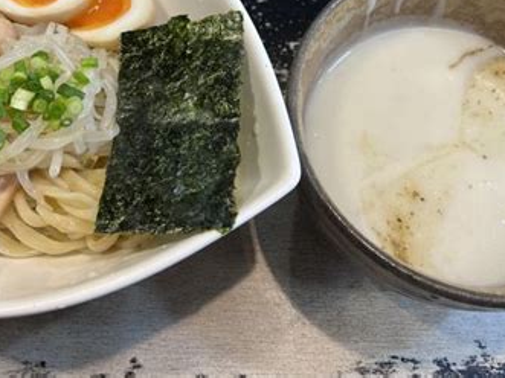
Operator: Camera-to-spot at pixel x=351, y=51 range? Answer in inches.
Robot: 22.0
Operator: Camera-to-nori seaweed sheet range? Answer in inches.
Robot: 19.4
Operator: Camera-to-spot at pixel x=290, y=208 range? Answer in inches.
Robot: 21.9
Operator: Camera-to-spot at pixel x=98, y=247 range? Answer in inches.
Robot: 19.6
